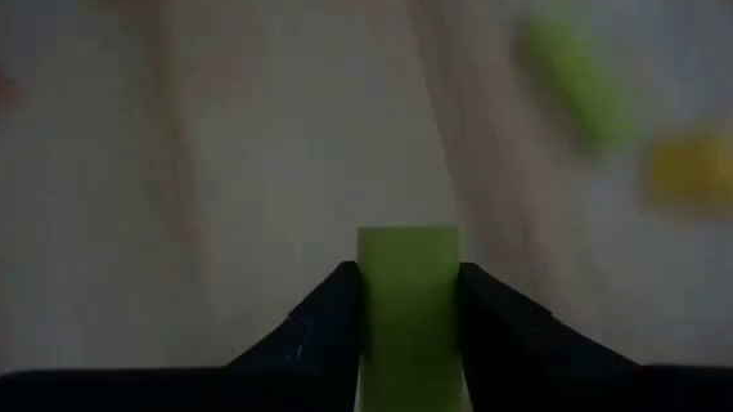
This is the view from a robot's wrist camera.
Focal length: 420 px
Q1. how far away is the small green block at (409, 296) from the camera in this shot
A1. 9.3 cm.

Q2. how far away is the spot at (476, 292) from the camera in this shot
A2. 8.5 cm.

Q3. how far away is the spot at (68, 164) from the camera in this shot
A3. 17.8 cm.

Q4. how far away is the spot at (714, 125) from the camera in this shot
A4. 21.9 cm.

